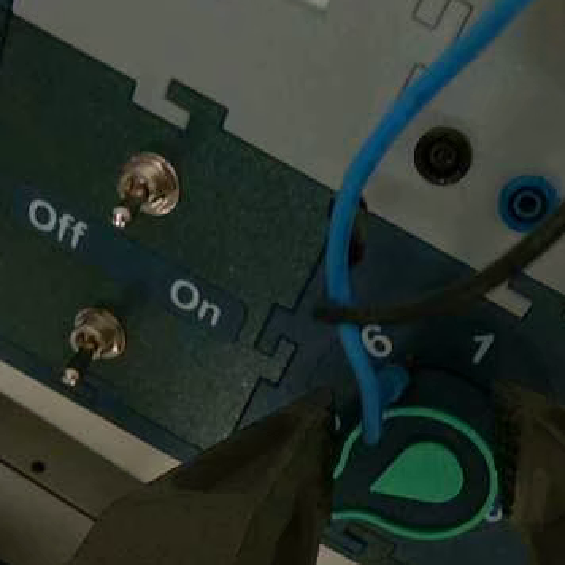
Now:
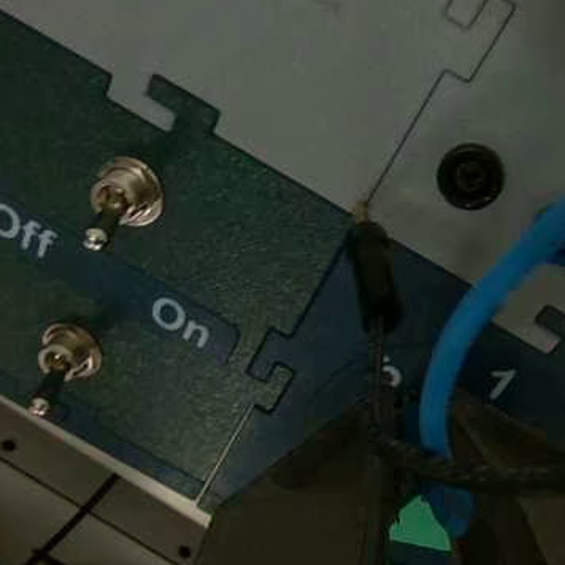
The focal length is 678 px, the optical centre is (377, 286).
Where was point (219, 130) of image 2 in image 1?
[227, 126]
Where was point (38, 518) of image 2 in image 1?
[62, 536]
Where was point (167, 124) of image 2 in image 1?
[183, 122]
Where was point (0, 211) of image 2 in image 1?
[39, 207]
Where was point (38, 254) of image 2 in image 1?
[72, 245]
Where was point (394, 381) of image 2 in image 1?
[385, 351]
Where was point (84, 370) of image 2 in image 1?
[110, 351]
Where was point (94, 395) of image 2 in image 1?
[119, 376]
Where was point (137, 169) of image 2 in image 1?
[157, 162]
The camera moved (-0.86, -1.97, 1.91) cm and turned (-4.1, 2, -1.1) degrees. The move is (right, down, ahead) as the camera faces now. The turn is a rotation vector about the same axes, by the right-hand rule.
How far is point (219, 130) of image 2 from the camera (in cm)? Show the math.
Same point in image 1: (227, 126)
Lens distortion: small
Without the rotation = (227, 126) rotated by (4.1, -2, 1.1) degrees = (202, 69)
Parallax in y = 69 - 130 = -61 px
Pixels from centre = 69 - 286 = -217 px
Depth = (focal length * move down - pixels from centre * move ahead) / parallax = (678 * (-1.97) - (-217) * 1.91) / (-61) = (-1335.66 - (-414.47)) / (-61) = -921.19 / (-61) = 15.1 cm
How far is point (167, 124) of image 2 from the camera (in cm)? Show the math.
Same point in image 1: (183, 122)
Lens distortion: small
Without the rotation = (183, 122) rotated by (4.1, -2, 1.1) degrees = (157, 63)
Parallax in y = 63 - 124 = -61 px
Pixels from centre = 63 - 286 = -223 px
Depth = (focal length * move down - pixels from centre * move ahead) / parallax = (678 * (-1.97) - (-223) * 1.91) / (-61) = (-1335.66 - (-425.93)) / (-61) = -909.73 / (-61) = 14.9 cm
